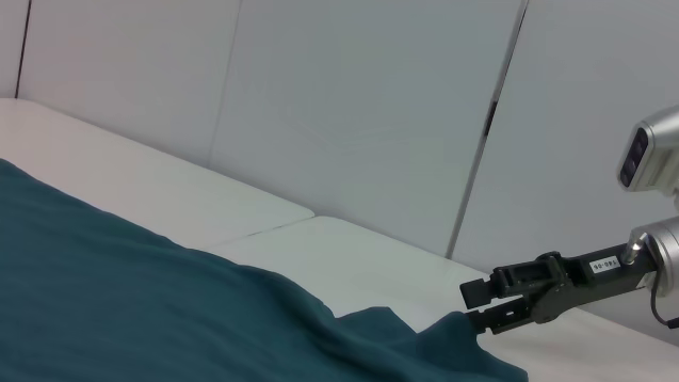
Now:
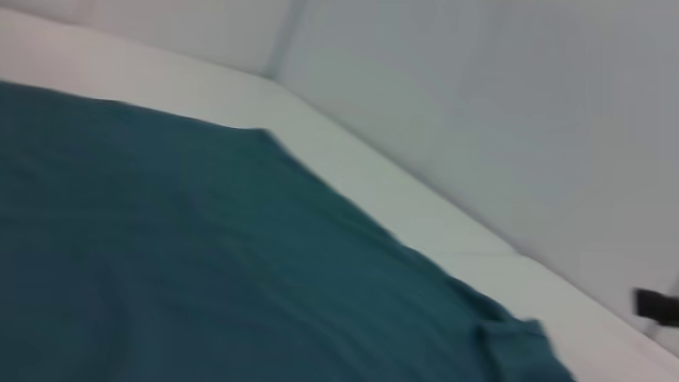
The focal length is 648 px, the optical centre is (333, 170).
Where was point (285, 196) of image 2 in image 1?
[26, 234]
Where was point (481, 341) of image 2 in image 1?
[275, 329]
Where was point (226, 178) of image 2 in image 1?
out of view
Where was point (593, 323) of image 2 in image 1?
[398, 263]
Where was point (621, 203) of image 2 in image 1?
[398, 139]
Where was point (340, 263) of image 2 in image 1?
[100, 294]
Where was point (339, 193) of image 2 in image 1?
[101, 210]
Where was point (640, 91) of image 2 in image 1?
[386, 26]
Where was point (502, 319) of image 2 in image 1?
[297, 295]
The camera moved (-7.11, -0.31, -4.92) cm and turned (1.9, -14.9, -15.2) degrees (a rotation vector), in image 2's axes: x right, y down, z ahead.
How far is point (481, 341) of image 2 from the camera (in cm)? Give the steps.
Match in image 1: (275, 329)
Lens distortion: small
Without the rotation = (275, 329) rotated by (-1.9, 14.9, 15.2) degrees = (400, 354)
Parallax in x = 400 - 481 = -81 px
Pixels from centre = 400 - 333 = 67 px
Depth = (focal length × move right - pixels from centre × move ahead) / parallax = (648 × (-7.11) - 67 × (-4.92)) / (-81) = (-4607.28 - (-329.64)) / (-81) = -4277.64 / (-81) = 52.8 cm
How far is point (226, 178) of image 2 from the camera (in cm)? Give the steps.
Match in image 1: out of view, so can't triangulate
Estimated depth ≈ 63.7 cm
